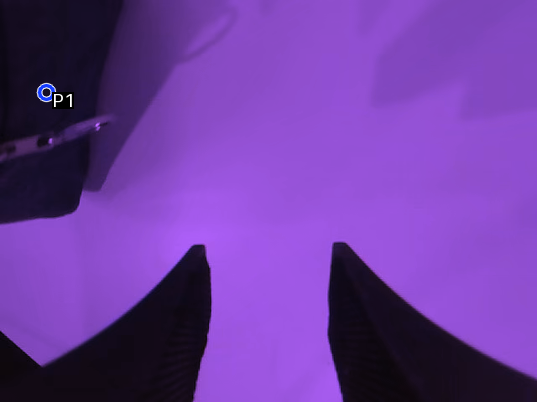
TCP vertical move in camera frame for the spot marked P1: Up.
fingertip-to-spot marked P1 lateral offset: 9 centimetres left.
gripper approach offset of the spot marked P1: 7 centimetres.
